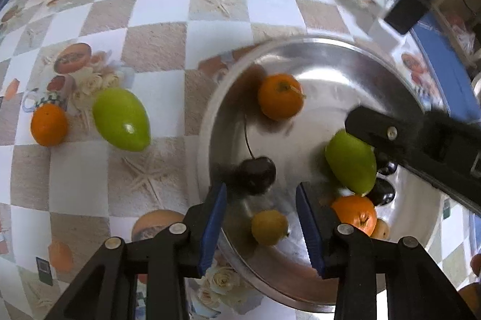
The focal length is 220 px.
Q: If a pointer landed on the green fruit at <120, 119> when it was meant for the orange at <280, 94>, which direction would correct it, right or left?
A: right
Q: To stop the green fruit at <120, 119> from being pushed sideways into the orange at <280, 94>, which side of the green fruit at <120, 119> should a stopper go on, right or left, as the camera sees it?
A: right
